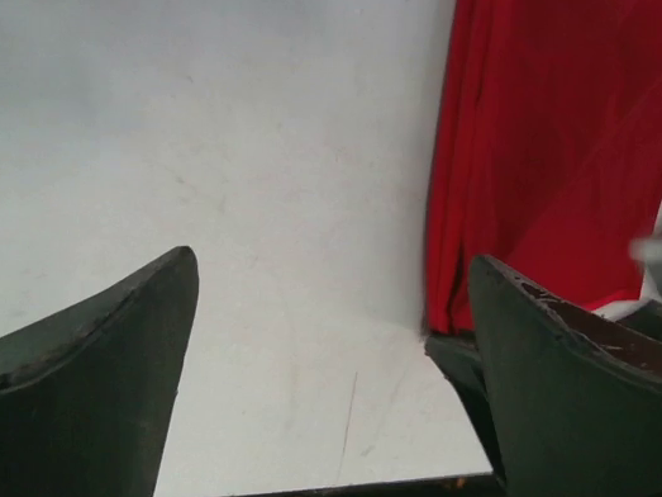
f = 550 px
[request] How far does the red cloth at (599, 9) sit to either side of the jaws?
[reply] right 5.5 in
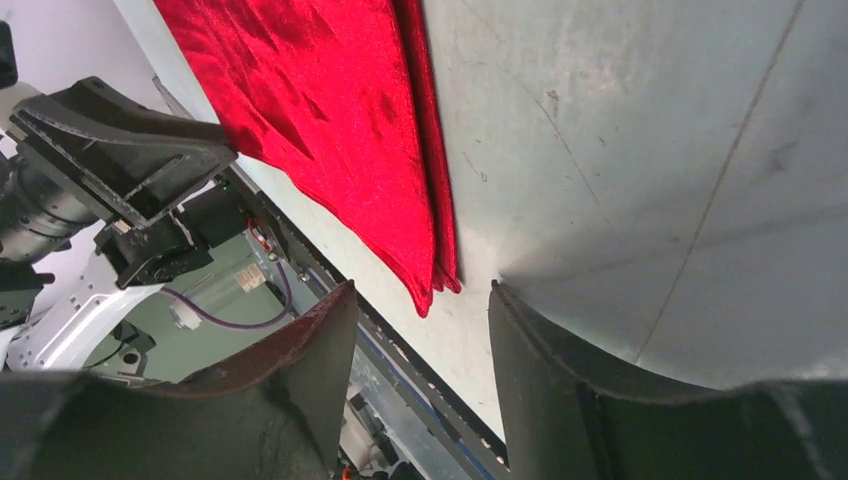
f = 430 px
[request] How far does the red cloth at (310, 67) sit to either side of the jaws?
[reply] left 1.6 in
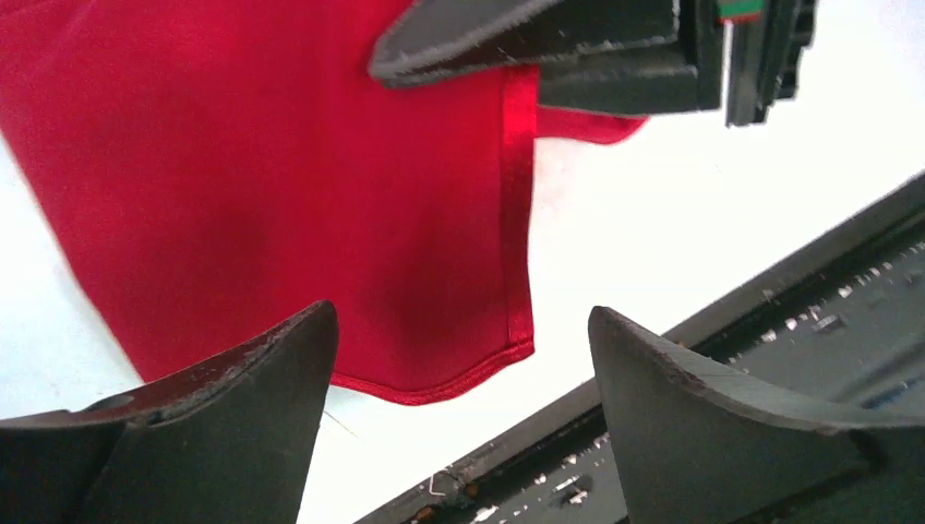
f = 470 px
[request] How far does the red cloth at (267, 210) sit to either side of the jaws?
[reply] left 3.1 in
